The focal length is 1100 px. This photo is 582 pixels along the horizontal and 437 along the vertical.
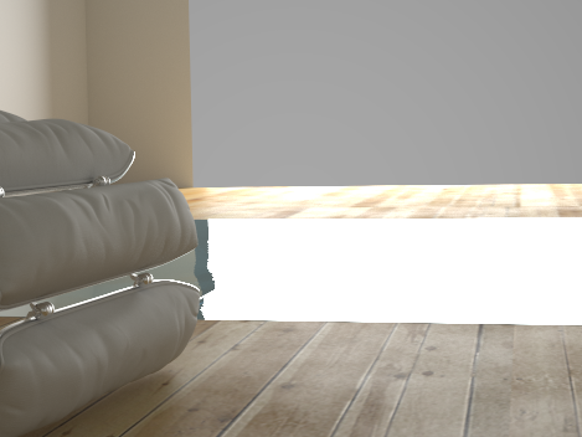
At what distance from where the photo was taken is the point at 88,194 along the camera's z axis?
1455 millimetres

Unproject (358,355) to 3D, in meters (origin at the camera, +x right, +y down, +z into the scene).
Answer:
(0.11, 0.22, 1.82)

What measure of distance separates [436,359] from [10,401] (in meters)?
0.76

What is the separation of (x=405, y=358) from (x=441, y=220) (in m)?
2.65

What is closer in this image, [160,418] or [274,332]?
[160,418]

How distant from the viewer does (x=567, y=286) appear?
2.54 m

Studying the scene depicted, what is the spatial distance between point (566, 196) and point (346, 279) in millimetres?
3242

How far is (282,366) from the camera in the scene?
1.75 m

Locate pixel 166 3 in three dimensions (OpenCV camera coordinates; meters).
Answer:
(-0.84, -1.45, 7.37)

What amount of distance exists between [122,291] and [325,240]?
2155 millimetres

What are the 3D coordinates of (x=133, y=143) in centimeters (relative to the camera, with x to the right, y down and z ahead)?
(-107, -51, 750)

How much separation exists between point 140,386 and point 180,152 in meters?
5.86

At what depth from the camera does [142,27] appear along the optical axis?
7.41 meters

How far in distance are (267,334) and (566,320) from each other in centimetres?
57

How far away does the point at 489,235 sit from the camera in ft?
12.3

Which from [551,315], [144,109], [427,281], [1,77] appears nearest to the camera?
[551,315]

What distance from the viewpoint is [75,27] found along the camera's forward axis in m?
7.32

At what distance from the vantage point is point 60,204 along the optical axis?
1.36 m

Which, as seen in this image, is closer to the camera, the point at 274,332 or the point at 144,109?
the point at 274,332

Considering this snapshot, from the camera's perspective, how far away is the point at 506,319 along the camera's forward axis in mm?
2121

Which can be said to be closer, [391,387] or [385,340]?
[391,387]

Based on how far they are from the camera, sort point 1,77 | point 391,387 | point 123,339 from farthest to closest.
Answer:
point 1,77 > point 391,387 > point 123,339

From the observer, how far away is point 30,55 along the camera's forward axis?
666cm
